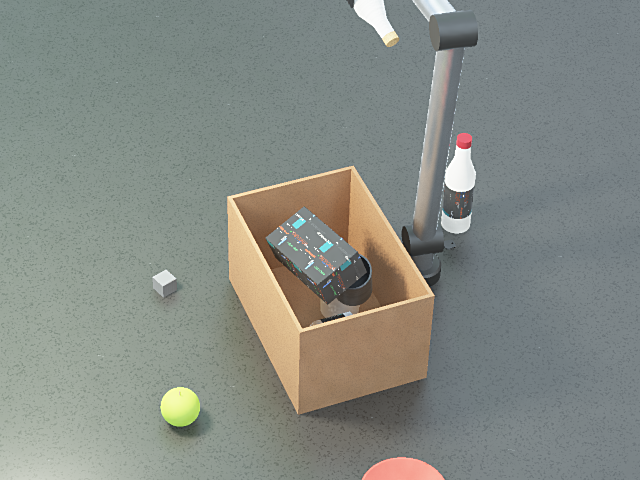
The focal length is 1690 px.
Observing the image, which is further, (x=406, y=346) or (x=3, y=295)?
(x=3, y=295)

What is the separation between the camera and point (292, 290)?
10.982 ft

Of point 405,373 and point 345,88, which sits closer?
point 405,373

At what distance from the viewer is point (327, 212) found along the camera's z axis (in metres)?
3.342

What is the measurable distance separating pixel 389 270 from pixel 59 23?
1.204 meters

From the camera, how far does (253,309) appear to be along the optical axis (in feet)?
10.641

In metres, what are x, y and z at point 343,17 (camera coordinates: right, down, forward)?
(0.056, -0.529, 4.019)

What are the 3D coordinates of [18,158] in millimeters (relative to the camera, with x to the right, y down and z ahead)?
(-646, -175, 3622)

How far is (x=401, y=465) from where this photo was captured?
3015 millimetres

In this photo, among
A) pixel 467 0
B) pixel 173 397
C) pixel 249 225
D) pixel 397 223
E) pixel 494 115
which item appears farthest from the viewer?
pixel 467 0

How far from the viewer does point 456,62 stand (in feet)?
9.612

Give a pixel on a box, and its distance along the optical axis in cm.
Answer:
[316,255], 310.8 cm

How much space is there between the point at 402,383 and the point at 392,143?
0.701 m

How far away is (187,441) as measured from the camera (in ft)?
10.058

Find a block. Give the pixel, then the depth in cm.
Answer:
(164,283), 331.0 cm

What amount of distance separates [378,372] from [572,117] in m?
0.939

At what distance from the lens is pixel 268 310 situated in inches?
123.47

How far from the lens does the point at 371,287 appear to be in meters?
3.206

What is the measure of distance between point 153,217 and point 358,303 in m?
0.531
